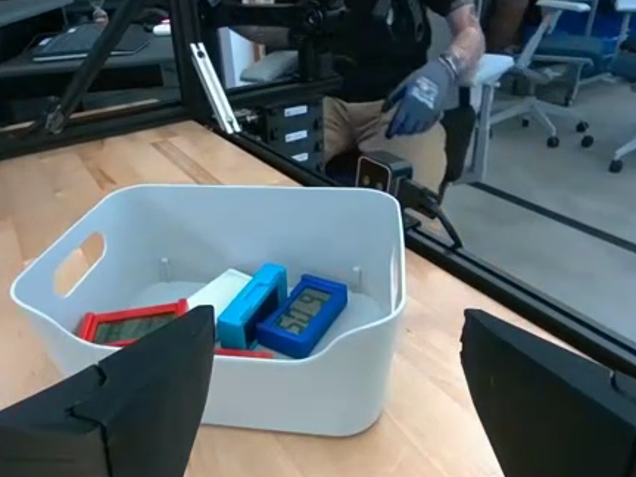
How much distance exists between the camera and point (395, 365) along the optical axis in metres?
0.30

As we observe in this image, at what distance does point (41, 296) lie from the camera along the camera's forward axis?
0.25 meters

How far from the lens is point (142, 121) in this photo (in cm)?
73.2

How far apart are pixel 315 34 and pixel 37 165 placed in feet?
1.68

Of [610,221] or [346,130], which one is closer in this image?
[346,130]

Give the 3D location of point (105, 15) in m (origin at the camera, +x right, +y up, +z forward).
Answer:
(-0.593, 0.622, 1.294)

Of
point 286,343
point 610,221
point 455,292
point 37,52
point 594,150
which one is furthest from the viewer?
point 594,150

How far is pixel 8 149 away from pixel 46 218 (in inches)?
9.41

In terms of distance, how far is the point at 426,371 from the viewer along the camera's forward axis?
29.3cm

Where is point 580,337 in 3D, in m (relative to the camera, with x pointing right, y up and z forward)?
(0.171, -0.065, 0.317)

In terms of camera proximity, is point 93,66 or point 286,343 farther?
point 93,66

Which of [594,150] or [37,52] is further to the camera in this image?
[594,150]

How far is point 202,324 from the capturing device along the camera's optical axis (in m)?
0.09

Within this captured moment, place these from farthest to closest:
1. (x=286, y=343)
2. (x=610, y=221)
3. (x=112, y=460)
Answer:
(x=610, y=221), (x=286, y=343), (x=112, y=460)

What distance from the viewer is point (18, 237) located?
44.3 centimetres

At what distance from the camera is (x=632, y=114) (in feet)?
12.37

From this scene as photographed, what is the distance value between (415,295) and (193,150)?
0.41 meters

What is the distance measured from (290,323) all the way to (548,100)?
402.8cm

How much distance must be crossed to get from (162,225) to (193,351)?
28.2cm

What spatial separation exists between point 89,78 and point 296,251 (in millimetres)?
497

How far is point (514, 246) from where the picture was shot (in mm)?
2143

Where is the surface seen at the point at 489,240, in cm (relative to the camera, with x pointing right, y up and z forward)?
(77.1, -1.1, 219.7)

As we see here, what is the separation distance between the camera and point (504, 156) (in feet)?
10.14
